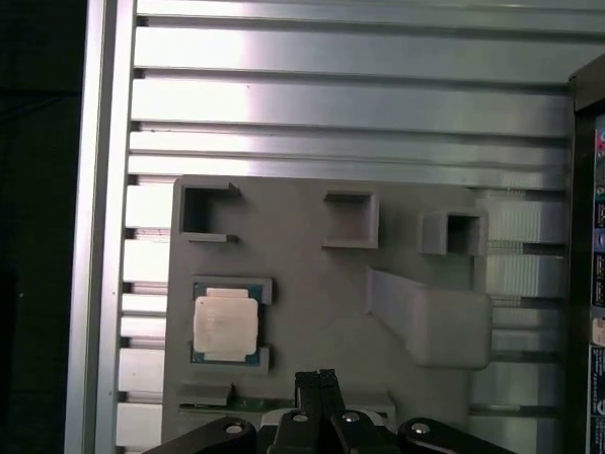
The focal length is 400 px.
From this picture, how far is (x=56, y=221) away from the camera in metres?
1.13

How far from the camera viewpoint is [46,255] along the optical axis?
112.3cm

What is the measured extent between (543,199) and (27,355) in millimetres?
1312

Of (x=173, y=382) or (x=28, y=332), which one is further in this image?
(x=28, y=332)

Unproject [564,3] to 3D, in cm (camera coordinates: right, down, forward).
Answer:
(19.7, -16.8, 30.5)

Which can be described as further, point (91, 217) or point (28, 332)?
point (28, 332)

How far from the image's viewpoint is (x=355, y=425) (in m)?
0.11

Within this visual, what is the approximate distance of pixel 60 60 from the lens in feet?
3.72

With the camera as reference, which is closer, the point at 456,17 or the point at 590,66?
the point at 590,66

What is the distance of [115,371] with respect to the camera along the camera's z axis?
0.949 ft

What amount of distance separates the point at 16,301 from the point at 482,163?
4.186 feet

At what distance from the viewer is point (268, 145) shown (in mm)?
298

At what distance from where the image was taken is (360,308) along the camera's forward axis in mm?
288

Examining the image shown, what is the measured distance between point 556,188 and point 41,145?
127.6cm

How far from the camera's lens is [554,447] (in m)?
0.29

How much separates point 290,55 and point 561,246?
24.8 centimetres

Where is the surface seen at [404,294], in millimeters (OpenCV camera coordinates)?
(44, 29, 173)

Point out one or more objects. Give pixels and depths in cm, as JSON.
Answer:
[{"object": "cpu", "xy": [225, 325], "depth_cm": 27.0}]
